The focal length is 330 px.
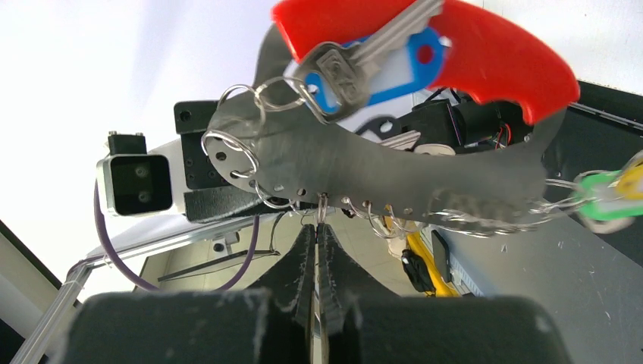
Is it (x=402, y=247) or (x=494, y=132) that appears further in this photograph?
(x=402, y=247)

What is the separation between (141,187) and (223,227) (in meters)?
0.57

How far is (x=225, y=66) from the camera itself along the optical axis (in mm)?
657

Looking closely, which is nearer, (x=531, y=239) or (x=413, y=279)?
(x=531, y=239)

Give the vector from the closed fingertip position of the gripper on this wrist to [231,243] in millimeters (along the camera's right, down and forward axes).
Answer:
(-213, 122, 624)

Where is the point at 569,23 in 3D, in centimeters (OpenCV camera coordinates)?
(25.1, -16.3, 32.9)

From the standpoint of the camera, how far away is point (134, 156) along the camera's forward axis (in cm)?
22.1

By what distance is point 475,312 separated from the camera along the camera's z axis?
31 mm

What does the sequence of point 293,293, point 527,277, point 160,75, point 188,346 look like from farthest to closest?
point 160,75 > point 527,277 > point 293,293 > point 188,346

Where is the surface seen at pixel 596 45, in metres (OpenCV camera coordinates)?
(0.261, -0.133, 0.309)

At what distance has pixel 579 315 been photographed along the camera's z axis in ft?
1.42

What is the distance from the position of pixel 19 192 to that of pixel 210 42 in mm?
527

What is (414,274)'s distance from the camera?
2538 mm

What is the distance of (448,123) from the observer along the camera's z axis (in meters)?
0.47

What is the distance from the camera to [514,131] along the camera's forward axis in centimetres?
45.5

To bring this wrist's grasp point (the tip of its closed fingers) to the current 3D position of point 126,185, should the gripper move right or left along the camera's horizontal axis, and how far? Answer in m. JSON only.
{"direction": "left", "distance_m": 0.128}

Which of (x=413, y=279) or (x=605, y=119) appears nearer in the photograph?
(x=605, y=119)

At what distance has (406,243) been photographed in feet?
9.10

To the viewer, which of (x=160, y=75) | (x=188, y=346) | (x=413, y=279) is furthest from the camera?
(x=413, y=279)

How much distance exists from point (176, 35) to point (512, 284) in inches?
30.15

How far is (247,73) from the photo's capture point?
67.1cm

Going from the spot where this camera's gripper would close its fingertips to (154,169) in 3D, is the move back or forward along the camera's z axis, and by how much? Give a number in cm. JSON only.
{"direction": "forward", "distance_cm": 7.9}

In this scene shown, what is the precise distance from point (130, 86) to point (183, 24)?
0.532 feet

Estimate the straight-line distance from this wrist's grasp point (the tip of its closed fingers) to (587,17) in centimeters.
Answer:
35.0

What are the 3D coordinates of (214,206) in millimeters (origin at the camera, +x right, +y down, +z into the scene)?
(-71, 14, 217)

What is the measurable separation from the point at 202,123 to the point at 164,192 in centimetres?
5.8

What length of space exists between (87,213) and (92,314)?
34.95 inches
